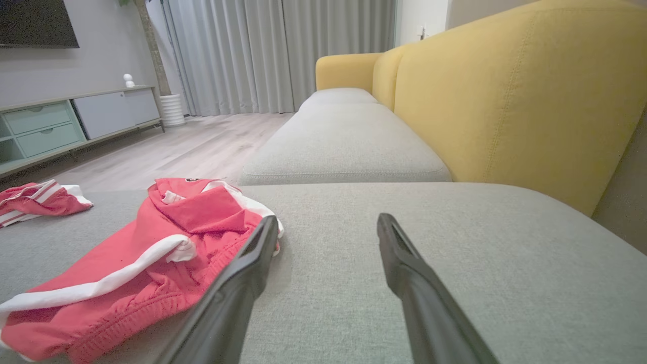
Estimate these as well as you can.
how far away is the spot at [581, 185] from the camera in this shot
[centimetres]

52.3

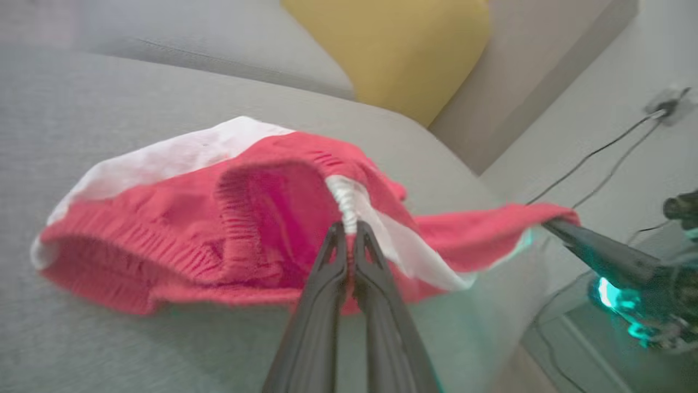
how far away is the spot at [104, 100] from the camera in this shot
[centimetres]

22.4

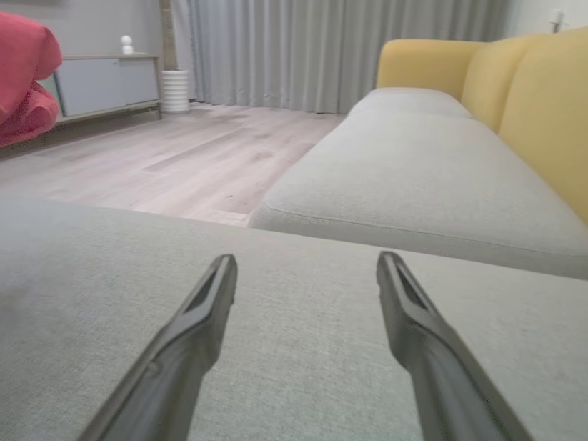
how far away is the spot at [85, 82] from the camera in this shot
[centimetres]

229.9

